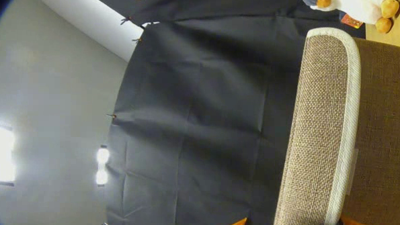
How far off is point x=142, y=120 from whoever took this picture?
Around 1212mm.
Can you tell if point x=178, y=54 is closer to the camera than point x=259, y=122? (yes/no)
No.
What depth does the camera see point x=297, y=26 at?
Around 892mm.
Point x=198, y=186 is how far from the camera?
Around 968mm.
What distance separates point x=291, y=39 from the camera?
Around 931mm.
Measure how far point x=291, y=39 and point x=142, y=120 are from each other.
Around 895mm.
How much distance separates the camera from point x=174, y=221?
Around 984mm.
